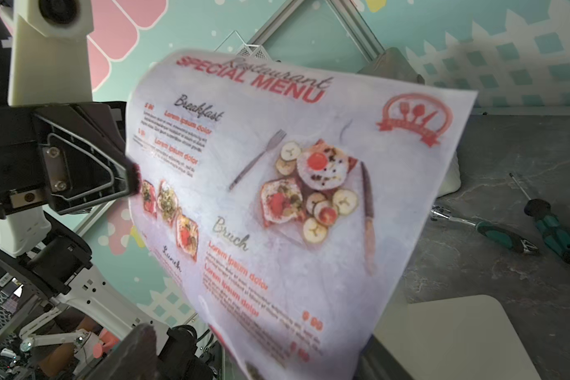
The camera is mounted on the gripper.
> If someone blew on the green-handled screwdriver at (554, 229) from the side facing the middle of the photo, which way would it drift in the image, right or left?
Right
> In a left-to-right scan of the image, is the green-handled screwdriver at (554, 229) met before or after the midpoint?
After
